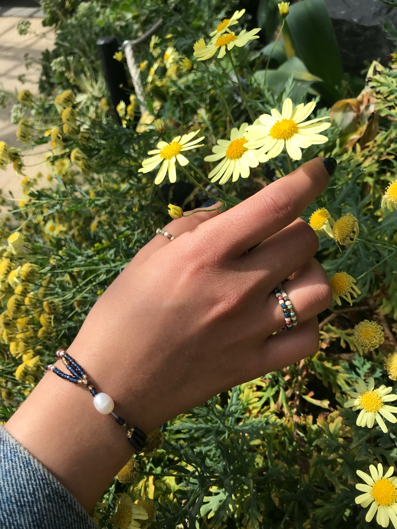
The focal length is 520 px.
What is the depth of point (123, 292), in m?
0.266
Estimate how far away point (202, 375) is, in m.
0.260
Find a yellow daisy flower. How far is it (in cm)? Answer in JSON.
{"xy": [287, 130], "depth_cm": 25.4}
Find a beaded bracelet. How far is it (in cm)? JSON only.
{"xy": [98, 398], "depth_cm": 24.1}
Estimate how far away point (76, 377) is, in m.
0.249
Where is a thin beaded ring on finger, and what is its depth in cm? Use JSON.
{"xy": [286, 307], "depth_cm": 25.0}
